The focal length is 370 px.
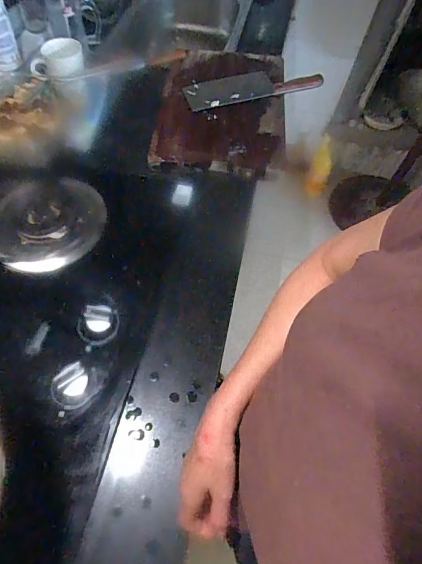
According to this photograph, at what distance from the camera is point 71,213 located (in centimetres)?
65.2

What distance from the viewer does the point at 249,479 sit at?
32.5cm

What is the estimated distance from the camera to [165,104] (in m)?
0.788

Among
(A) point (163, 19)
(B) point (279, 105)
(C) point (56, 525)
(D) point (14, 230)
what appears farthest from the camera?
(A) point (163, 19)

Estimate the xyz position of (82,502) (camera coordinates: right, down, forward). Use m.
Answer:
(-0.158, 0.267, 0.457)

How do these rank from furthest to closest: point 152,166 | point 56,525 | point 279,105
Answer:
1. point 279,105
2. point 152,166
3. point 56,525

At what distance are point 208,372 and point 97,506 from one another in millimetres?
220

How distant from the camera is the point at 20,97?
740 millimetres

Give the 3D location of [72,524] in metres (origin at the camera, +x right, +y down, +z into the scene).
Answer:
(-0.165, 0.287, 0.447)

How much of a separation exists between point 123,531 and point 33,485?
12.3 centimetres

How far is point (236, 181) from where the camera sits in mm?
732

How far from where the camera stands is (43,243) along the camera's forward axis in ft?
2.029

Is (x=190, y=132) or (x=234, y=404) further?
(x=190, y=132)

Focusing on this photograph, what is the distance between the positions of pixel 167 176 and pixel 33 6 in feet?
1.780

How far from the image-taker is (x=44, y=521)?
43.8 centimetres

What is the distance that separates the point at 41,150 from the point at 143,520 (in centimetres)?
62.1

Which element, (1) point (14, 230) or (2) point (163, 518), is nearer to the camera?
(2) point (163, 518)

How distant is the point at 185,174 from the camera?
72.7 cm

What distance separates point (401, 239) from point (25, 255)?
55.3 centimetres

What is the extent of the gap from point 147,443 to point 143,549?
11.5 centimetres

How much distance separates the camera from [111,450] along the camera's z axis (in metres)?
0.489

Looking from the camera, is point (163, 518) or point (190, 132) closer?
point (163, 518)

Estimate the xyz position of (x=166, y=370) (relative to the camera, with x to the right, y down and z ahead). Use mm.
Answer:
(-67, 129, 551)
